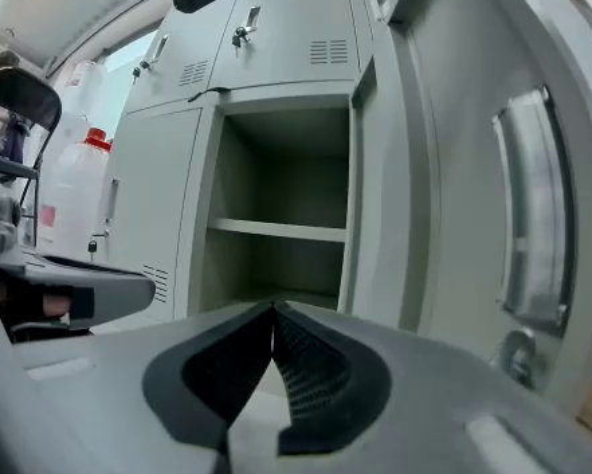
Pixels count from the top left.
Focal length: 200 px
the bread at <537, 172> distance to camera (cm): not in frame
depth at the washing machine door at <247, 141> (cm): not in frame
